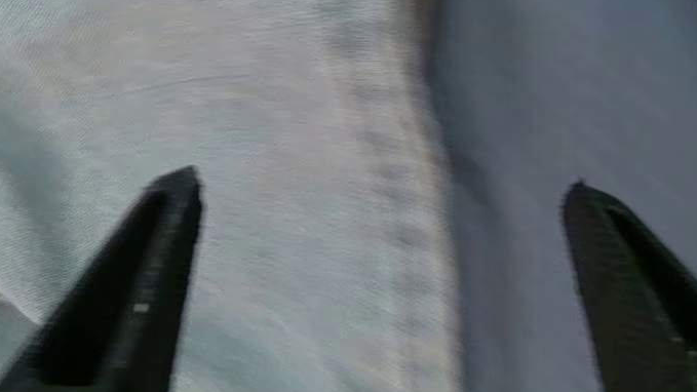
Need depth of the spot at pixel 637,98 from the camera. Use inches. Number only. 7.1
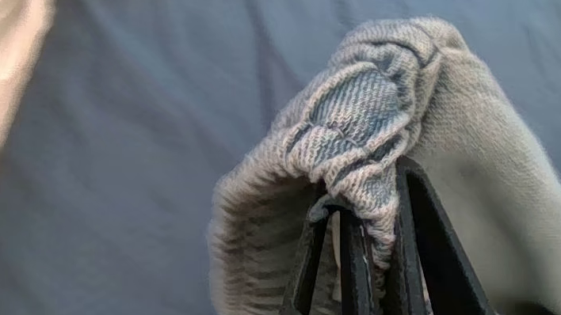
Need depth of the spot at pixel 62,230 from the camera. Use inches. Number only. 12.3
